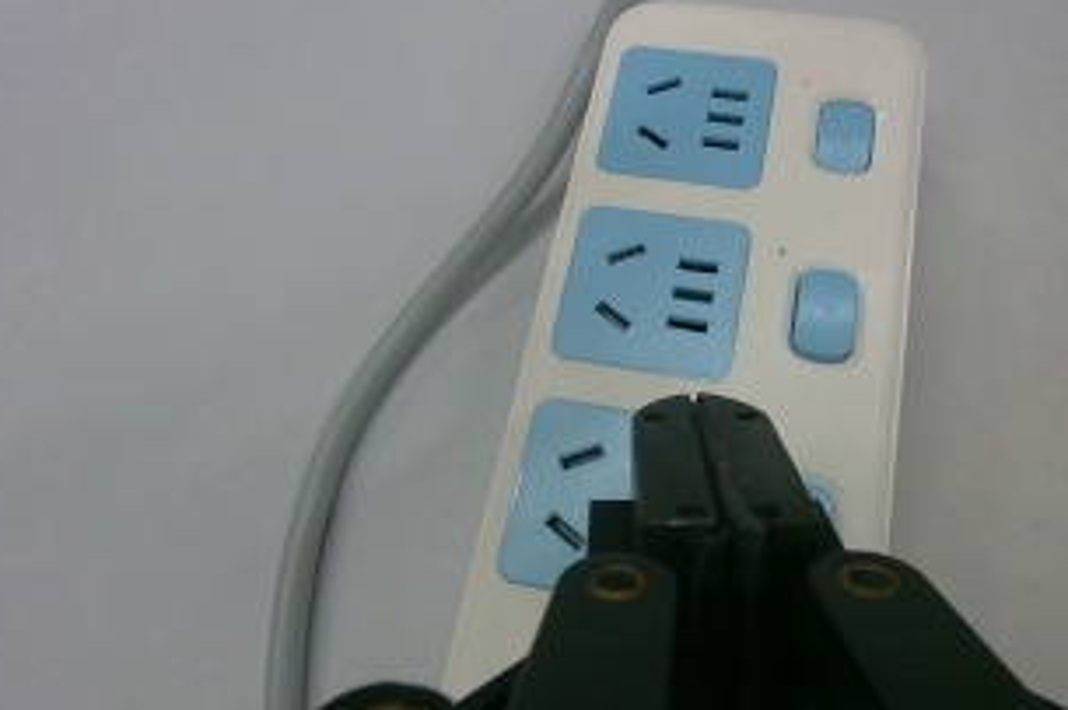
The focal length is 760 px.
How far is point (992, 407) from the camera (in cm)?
16.8
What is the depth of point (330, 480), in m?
0.169
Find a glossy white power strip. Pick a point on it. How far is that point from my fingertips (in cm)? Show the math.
Where the fingertips would meet: at (698, 456), depth ≈ 11.4 cm
Glossy white power strip: at (828, 218), depth ≈ 15.2 cm
Ahead = object depth − fingertip depth = 15.2 − 11.4 = 3.8 cm
Right of the fingertips ≈ 2.9 cm
Down from the fingertips ≈ -4.5 cm
Straight-line distance = √(ahead² + right² + down²) = √(3.8² + 2.9² + (-4.5)²) = 6.6 cm
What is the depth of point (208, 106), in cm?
20.9
